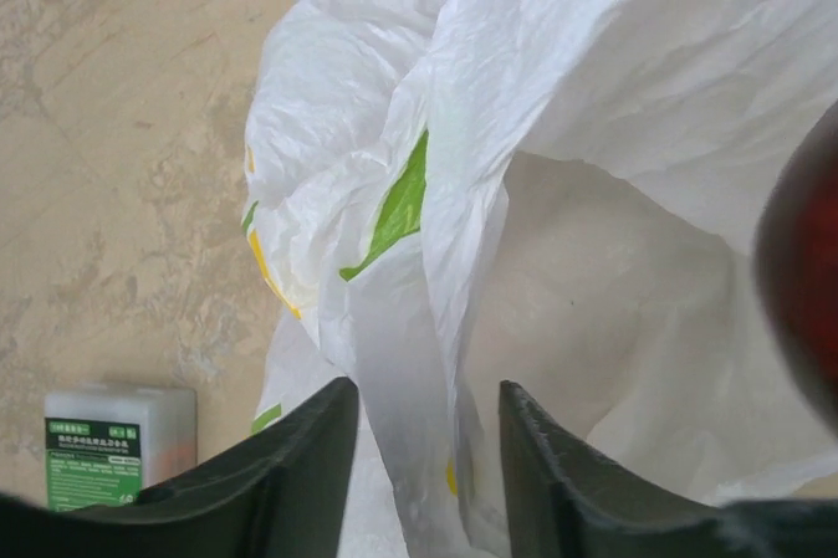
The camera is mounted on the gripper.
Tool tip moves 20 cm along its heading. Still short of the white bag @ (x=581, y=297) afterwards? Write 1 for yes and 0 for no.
0
